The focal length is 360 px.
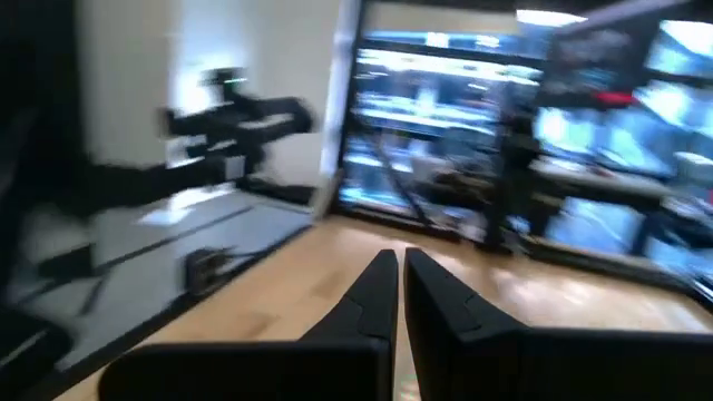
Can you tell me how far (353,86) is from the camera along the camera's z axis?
0.772m

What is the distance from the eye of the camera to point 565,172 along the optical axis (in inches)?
40.33

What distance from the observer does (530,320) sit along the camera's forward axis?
0.505 metres

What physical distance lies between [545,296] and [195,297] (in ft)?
1.695

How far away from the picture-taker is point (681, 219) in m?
2.257

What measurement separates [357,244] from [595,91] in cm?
93.9

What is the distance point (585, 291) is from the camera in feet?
2.047

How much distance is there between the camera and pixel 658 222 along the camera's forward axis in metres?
2.345

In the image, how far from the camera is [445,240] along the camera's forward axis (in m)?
0.781

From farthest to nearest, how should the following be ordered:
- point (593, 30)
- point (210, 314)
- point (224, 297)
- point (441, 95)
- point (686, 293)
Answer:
point (441, 95)
point (593, 30)
point (686, 293)
point (224, 297)
point (210, 314)

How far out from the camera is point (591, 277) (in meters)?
0.690

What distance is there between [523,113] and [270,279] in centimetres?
49.2

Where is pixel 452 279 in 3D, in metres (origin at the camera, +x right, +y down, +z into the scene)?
(0.020, 0.017, 0.081)

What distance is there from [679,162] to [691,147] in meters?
0.120

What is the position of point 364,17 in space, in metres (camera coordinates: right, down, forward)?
(0.003, -0.388, 0.757)

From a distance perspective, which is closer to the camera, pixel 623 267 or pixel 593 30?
pixel 623 267

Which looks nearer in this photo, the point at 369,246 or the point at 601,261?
the point at 369,246

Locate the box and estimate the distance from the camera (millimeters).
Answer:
(205, 271), 431 millimeters
